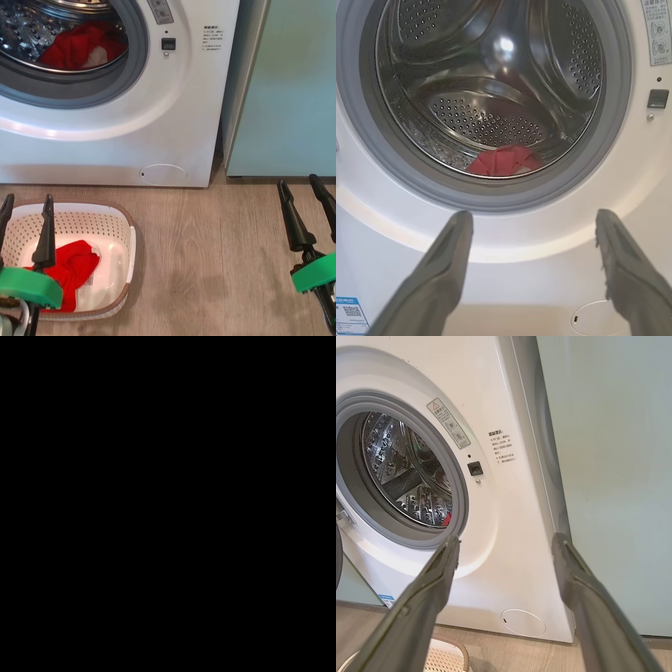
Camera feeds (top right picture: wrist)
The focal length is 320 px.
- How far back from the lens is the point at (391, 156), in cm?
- Around 42 cm.
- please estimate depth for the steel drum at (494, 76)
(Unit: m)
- The steel drum at (494, 76) sits about 0.38 m away.
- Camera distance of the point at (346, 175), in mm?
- 432 mm or so.
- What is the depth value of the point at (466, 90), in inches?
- Depth: 15 in.
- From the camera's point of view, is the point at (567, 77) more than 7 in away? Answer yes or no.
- yes
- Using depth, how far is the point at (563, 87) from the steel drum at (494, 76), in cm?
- Looks like 8 cm.
